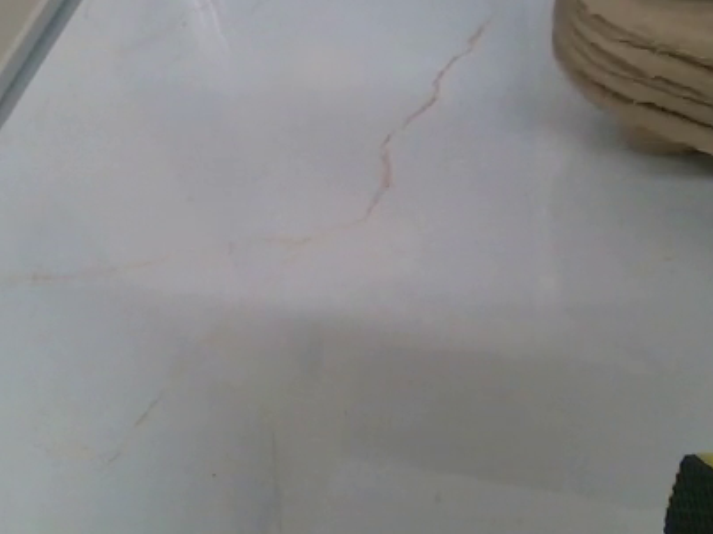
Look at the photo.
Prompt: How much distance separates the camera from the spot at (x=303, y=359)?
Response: 20.4 cm

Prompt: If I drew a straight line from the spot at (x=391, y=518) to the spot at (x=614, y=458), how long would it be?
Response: 5.6 cm

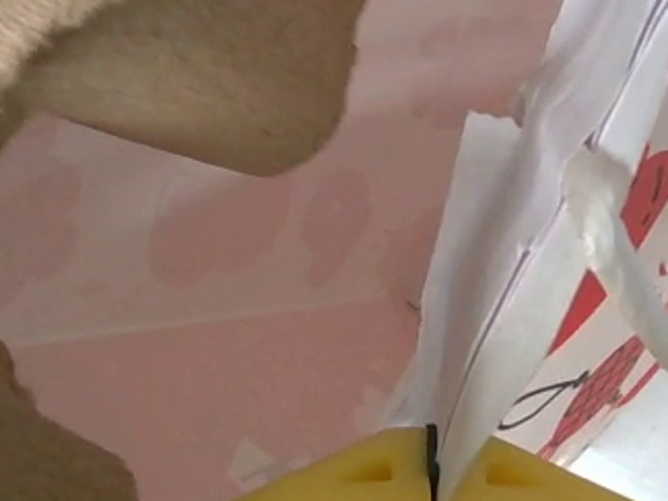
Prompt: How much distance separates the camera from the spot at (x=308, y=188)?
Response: 35.8 cm

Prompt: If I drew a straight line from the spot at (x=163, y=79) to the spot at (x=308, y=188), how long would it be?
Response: 28.0 cm

